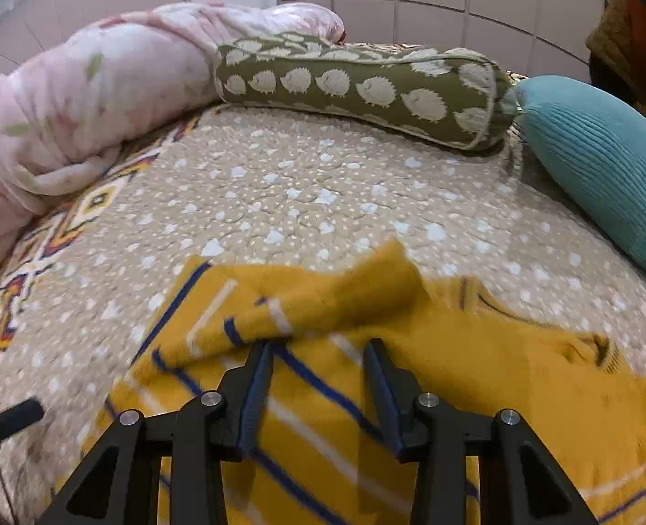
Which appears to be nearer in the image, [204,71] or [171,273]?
[171,273]

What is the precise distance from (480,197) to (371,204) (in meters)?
0.104

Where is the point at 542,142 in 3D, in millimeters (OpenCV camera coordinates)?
(184, -102, 168)

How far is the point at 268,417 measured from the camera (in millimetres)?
98

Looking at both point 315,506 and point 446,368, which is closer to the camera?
point 315,506

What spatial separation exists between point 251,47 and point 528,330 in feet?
1.415

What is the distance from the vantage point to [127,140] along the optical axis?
1.131 feet

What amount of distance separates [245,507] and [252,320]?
3.15 inches

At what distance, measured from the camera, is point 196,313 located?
0.140 m

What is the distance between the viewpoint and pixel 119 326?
159 millimetres

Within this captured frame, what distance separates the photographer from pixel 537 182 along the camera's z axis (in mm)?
236

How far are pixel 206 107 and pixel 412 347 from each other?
1.651 ft

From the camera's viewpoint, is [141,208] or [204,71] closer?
[141,208]

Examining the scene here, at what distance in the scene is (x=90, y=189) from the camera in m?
0.290

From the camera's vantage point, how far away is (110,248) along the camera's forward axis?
20.6 cm

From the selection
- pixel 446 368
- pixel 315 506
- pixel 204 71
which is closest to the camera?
pixel 315 506

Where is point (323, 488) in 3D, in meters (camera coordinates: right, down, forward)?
(0.001, 0.084, 0.081)

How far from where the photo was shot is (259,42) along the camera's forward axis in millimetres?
302

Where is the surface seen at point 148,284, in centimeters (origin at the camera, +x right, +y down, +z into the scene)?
(-12.9, 1.6, 18.0)

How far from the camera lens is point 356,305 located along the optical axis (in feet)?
0.391

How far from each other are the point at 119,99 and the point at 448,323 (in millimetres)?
442

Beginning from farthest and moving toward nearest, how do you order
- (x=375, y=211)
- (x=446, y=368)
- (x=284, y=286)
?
(x=375, y=211) > (x=284, y=286) > (x=446, y=368)

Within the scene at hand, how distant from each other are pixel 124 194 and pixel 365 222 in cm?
26.7
